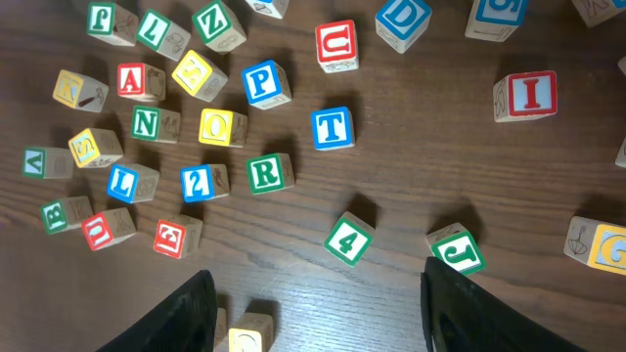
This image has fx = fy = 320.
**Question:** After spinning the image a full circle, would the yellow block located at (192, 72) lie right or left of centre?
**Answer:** left

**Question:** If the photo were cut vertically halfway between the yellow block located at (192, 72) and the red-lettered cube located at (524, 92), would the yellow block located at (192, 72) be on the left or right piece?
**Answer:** left

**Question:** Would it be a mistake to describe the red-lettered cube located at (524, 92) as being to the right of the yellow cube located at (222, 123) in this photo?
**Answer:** no

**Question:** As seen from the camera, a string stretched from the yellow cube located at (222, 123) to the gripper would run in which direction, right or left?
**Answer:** right

